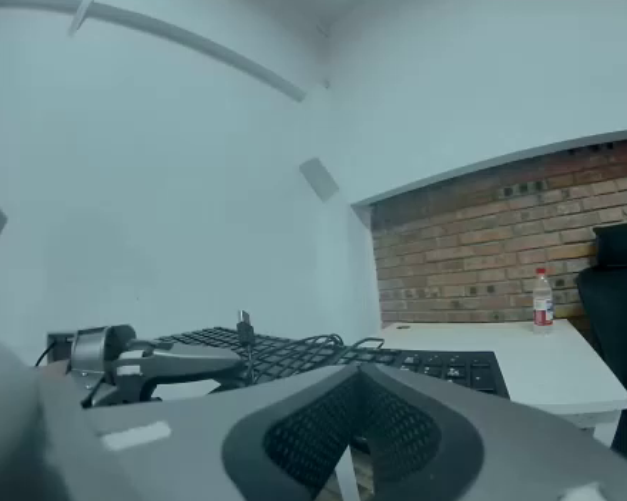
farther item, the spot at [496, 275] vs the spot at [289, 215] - The spot at [289, 215]
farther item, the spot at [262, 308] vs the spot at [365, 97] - The spot at [365, 97]
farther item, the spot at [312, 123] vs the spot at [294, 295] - The spot at [312, 123]
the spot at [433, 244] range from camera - 99.3cm
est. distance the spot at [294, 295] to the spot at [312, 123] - 107.7cm
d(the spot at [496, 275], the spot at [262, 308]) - 108.6cm
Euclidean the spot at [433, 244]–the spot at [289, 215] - 76.9cm
